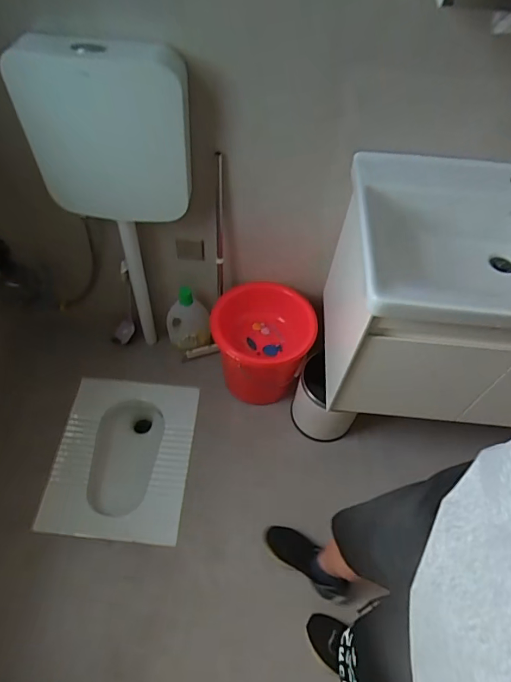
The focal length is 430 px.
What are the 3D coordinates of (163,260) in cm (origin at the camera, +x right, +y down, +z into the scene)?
(-31.0, -26.8, 145.3)

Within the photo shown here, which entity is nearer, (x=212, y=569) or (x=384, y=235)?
(x=384, y=235)

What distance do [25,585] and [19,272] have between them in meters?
0.98

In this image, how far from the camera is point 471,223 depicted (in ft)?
3.65

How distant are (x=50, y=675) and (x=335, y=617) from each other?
0.81m

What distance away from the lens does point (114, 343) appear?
1685mm

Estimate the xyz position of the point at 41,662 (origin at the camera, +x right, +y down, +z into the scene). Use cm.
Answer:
(-59.6, 89.5, 116.0)

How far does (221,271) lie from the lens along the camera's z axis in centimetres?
143.2

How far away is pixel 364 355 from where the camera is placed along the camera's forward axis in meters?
1.15

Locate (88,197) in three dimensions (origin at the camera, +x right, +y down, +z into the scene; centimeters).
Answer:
(-43.9, -37.6, 112.8)

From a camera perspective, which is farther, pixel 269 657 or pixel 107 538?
pixel 107 538

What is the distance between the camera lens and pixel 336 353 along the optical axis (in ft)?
5.50

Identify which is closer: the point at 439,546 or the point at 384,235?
the point at 439,546

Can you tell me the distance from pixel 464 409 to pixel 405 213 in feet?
1.86

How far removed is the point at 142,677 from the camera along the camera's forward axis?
1159mm

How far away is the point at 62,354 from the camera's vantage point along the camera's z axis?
5.295ft

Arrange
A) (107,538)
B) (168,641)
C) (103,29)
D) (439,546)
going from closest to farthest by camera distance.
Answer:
(439,546), (103,29), (168,641), (107,538)

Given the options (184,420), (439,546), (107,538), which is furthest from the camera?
(184,420)

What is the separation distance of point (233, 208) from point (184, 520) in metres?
1.00

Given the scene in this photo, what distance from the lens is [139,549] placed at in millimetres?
1321

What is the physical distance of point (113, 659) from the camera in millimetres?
1184

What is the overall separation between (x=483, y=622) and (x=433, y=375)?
0.90 m

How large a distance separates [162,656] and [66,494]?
1.867ft
